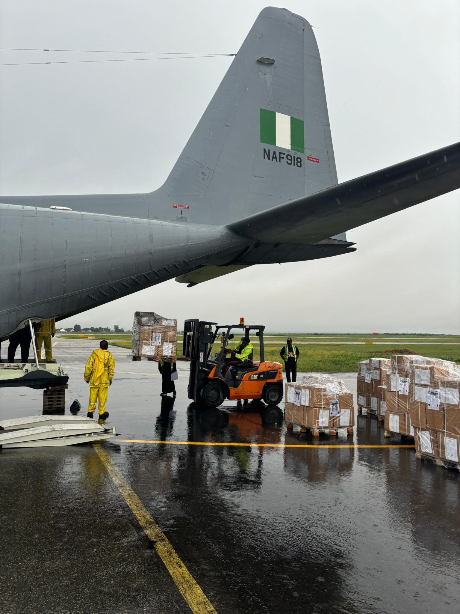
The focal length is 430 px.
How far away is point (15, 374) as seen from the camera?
7641 millimetres

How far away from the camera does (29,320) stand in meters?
7.64

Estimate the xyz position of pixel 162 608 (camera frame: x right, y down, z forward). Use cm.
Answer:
(-46, 206, 295)

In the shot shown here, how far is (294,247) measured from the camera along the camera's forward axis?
9.22 m

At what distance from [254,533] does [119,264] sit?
5341 mm

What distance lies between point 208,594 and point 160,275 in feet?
19.9

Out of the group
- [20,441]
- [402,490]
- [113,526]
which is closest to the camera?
[113,526]

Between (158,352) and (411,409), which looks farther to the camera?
(158,352)

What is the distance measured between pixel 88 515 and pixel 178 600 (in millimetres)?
1840

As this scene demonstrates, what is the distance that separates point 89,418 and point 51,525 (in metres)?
4.19

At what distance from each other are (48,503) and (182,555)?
1944 mm

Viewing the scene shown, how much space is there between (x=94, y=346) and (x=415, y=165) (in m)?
43.8

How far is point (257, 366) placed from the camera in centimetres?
1166

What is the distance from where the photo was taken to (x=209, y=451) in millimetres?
7227

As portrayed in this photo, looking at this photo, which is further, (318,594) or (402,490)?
(402,490)

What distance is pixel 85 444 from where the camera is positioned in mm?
7465

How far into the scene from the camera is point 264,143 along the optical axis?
981 centimetres

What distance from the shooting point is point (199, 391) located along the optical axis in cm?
1138

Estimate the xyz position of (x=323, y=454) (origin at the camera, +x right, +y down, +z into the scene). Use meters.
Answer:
(1.57, 2.49, 7.29)

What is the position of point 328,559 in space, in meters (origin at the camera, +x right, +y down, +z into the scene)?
(0.85, 2.18, 3.73)

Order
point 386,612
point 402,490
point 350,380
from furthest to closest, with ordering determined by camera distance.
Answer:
point 350,380 > point 402,490 > point 386,612

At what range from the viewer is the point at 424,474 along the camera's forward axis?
6.29 meters

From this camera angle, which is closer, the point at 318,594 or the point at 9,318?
the point at 318,594
